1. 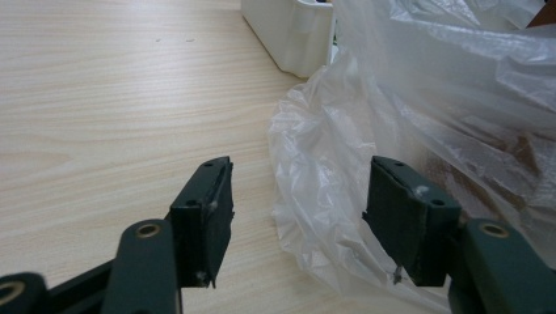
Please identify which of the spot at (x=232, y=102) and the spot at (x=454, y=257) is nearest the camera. The spot at (x=454, y=257)
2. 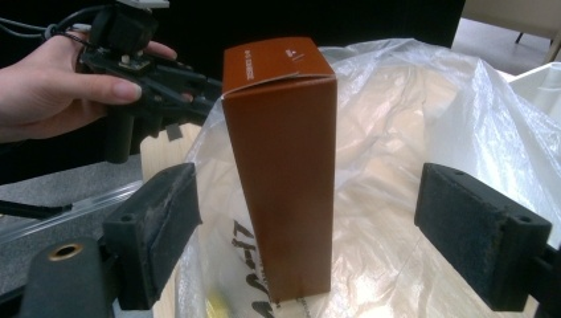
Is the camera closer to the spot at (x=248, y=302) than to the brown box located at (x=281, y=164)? No
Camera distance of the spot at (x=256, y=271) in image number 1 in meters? 0.16 metres
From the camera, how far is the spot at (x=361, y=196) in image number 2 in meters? 0.30 metres
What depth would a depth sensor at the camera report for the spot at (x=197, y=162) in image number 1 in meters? 0.20 metres
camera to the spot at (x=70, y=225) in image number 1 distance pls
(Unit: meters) 0.15 metres
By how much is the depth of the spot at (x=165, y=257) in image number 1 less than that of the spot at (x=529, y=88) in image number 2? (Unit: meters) 0.27 metres
